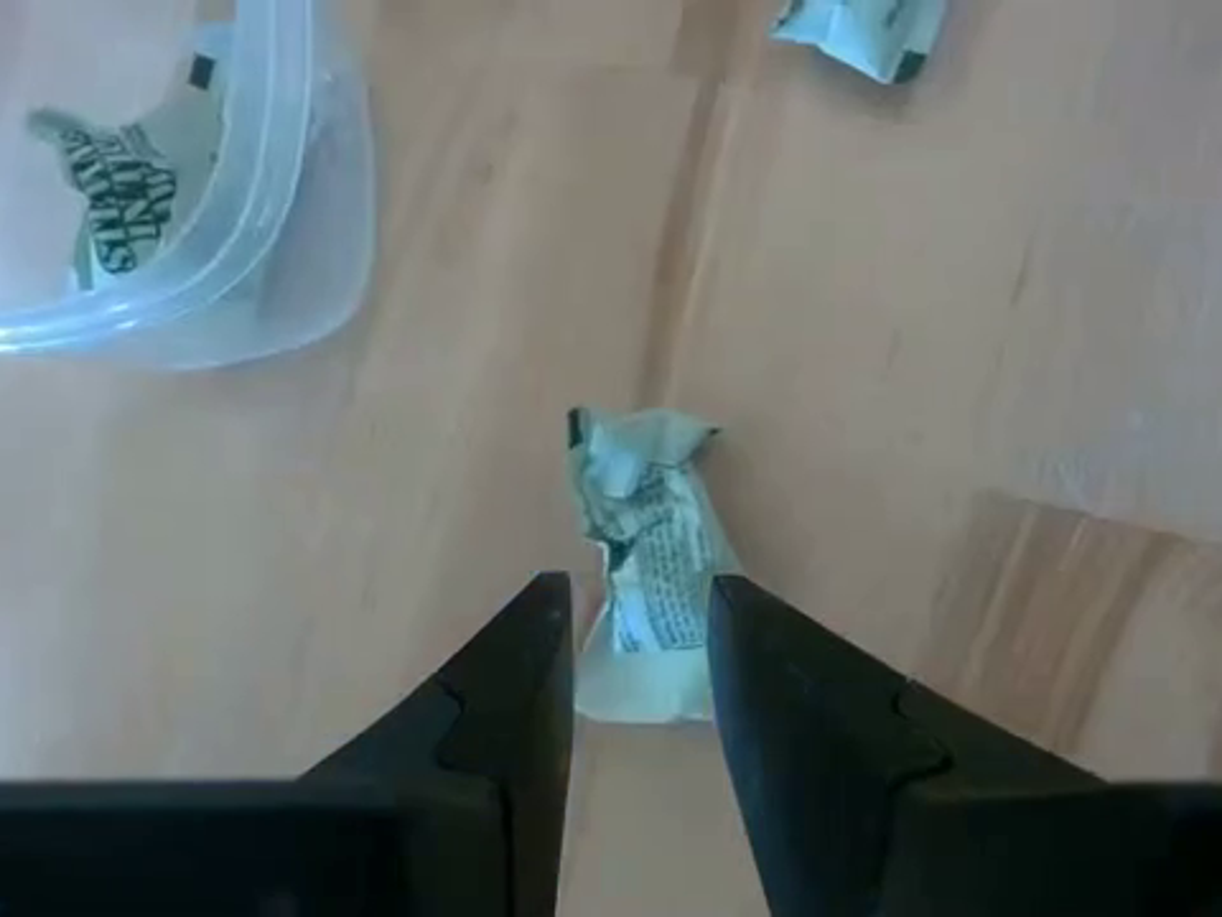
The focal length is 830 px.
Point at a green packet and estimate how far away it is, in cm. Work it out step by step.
Position in the image: (856, 42)
Endpoints: (793, 42), (935, 42)
Span in pixels = 935 − 793 = 142 px
Real span ≈ 2.4 cm
Distance = focal length × real span / span in pixels = 830 × 2.4 / 142 = 14.0 cm
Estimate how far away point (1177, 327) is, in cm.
13.5
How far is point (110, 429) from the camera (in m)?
0.18
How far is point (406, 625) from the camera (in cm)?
15.8
